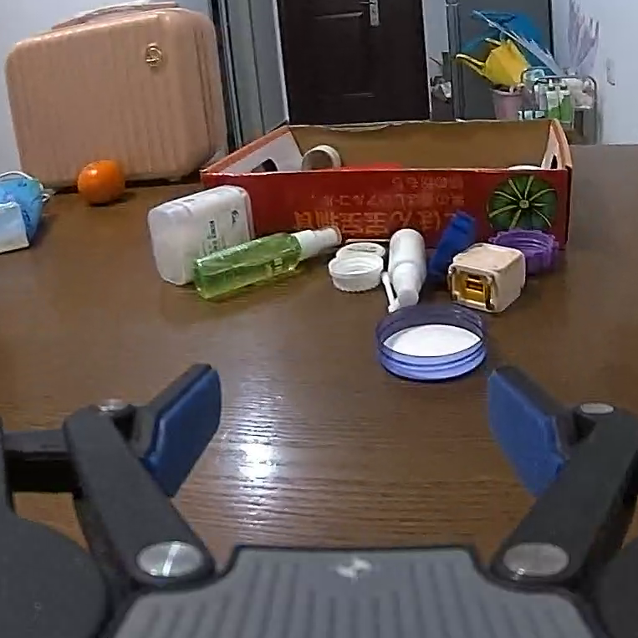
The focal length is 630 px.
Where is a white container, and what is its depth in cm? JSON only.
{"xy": [198, 232], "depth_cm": 49.4}
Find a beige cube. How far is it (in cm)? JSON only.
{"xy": [485, 278], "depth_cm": 40.8}
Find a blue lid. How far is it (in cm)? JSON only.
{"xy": [431, 340], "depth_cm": 38.2}
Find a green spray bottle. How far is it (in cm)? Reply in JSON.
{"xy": [263, 263], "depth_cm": 48.8}
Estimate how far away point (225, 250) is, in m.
0.487
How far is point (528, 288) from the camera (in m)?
0.448
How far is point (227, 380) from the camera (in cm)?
36.3
